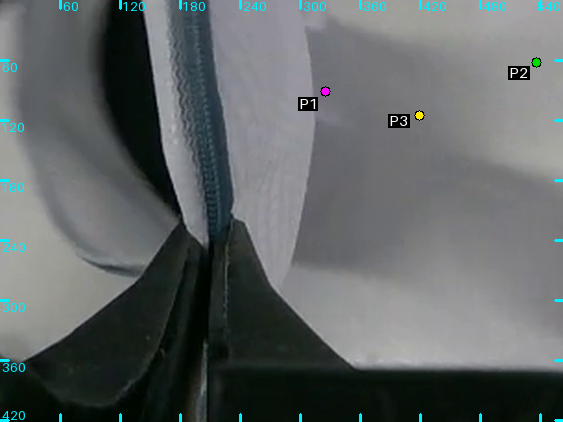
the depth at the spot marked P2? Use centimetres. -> 36.5cm.
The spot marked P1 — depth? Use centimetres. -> 43.1cm.
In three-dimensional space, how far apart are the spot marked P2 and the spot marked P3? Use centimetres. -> 6.4cm.
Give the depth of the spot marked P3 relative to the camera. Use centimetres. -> 39.4cm.
